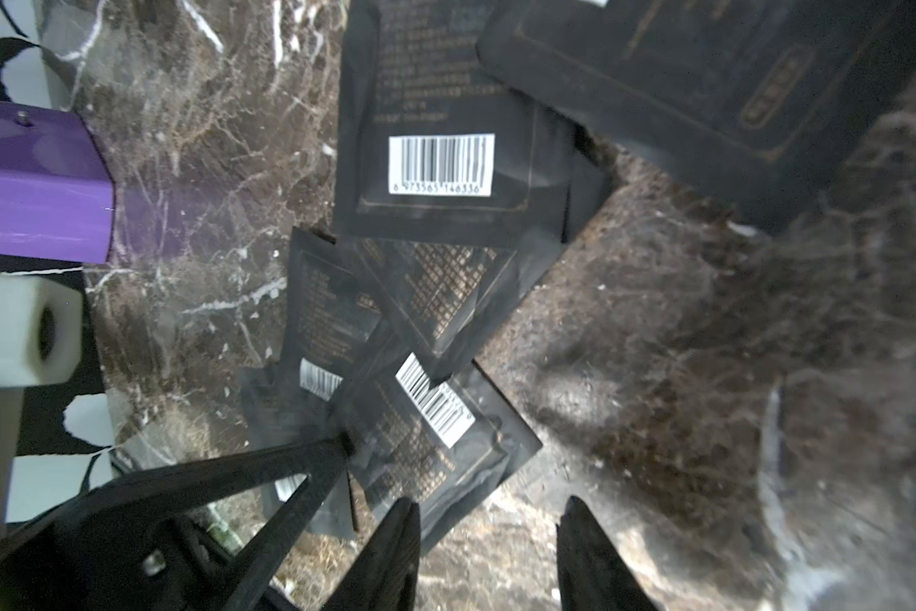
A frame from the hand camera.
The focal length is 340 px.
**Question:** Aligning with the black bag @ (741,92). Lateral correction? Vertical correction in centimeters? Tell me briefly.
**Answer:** 5.1cm to the right and 9.4cm up should do it.

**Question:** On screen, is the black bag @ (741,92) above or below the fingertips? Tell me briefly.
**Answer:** The black bag @ (741,92) appears above the fingertips in the picture.

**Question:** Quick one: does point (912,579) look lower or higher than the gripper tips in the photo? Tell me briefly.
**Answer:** In the photo, point (912,579) appears lower than the gripper tips.

